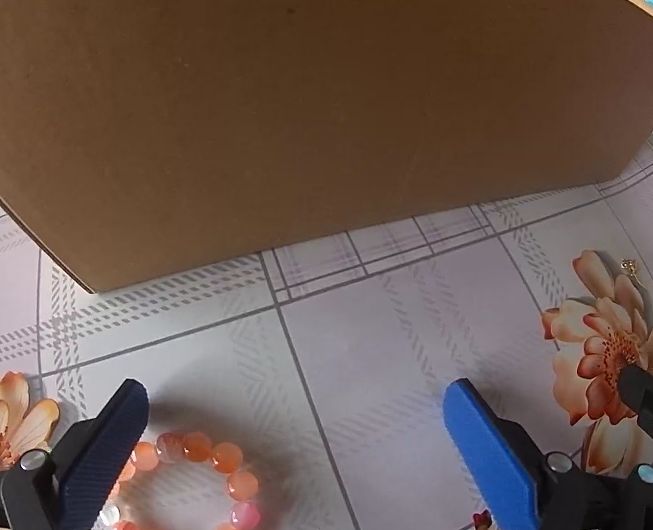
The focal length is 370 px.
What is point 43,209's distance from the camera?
0.268 feet

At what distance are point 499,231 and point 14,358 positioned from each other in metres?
0.226

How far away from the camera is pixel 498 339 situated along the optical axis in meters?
0.133

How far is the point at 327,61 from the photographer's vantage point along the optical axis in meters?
0.075

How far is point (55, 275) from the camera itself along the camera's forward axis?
0.436 ft

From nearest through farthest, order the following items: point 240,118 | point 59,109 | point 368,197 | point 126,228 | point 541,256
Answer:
point 59,109, point 240,118, point 126,228, point 368,197, point 541,256

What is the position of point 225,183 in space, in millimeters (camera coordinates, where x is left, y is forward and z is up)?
(29, 102, 24)

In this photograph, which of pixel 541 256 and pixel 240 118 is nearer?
pixel 240 118

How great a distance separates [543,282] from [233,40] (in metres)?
0.154

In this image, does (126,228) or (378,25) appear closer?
(378,25)

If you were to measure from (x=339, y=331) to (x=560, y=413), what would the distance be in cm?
9.9

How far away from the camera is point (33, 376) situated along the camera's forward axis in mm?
109

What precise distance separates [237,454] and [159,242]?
0.076 metres

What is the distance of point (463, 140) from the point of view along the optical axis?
0.115m

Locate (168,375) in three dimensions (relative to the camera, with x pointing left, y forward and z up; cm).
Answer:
(5.6, 11.8, -3.9)

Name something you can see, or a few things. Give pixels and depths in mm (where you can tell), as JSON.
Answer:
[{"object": "bracelet", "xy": [187, 501]}, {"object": "table", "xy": [351, 337], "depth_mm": 130}, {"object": "box", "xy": [291, 81], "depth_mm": 77}]

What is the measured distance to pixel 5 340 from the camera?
0.375 ft

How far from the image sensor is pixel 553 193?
174mm
